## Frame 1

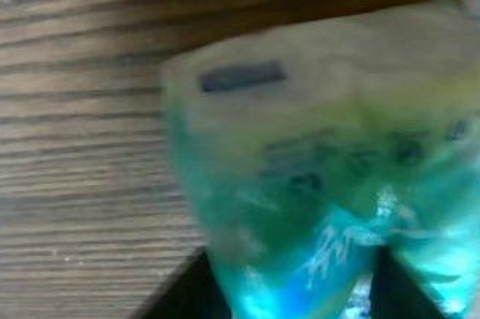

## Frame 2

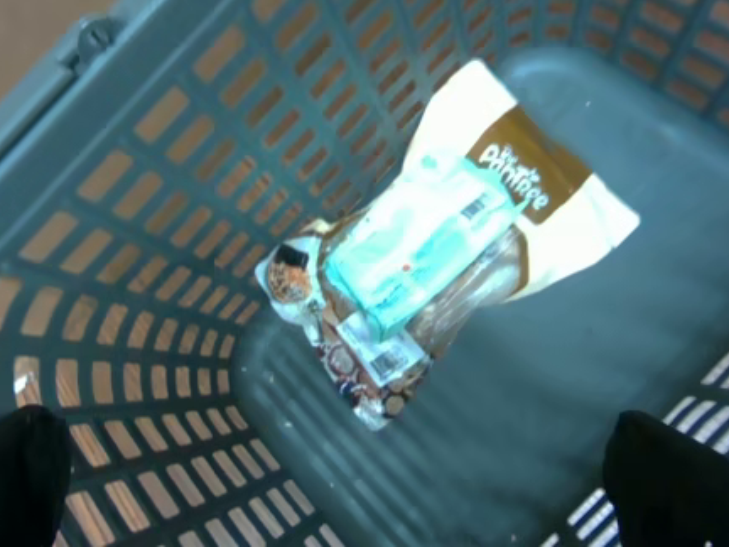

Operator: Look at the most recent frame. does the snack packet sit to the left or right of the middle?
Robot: right
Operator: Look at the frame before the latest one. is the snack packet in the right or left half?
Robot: right
